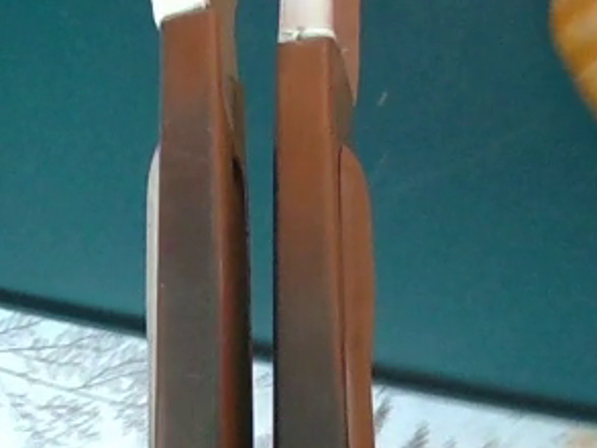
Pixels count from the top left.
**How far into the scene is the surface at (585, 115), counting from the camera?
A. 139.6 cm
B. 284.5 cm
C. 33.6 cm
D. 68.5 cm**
C

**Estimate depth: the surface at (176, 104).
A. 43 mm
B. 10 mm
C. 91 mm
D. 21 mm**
C

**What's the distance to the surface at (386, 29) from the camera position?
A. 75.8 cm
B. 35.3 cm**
B

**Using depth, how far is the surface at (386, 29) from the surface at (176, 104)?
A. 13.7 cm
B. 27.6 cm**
B

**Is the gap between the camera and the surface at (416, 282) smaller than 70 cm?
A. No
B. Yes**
B

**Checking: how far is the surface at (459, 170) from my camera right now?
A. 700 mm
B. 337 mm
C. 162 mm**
B

